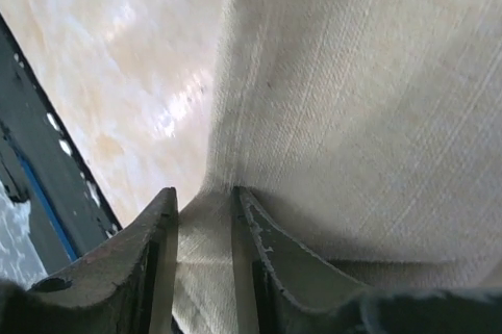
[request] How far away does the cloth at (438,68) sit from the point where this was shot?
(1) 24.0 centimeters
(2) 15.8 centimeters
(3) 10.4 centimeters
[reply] 3
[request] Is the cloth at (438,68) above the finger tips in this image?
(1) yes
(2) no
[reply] 1
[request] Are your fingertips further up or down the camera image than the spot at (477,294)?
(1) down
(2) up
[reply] 2
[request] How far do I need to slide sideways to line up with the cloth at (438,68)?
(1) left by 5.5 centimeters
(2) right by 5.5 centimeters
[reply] 2
